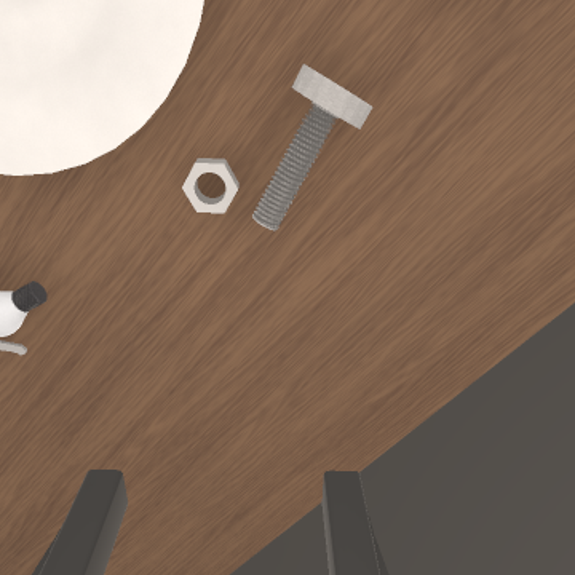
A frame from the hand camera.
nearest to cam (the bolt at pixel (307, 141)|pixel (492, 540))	the bolt at pixel (307, 141)
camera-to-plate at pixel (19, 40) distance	260 millimeters
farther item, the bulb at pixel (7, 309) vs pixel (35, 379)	pixel (35, 379)
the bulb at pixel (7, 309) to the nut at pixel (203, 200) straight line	129 millimeters
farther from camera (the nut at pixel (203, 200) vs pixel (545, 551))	pixel (545, 551)
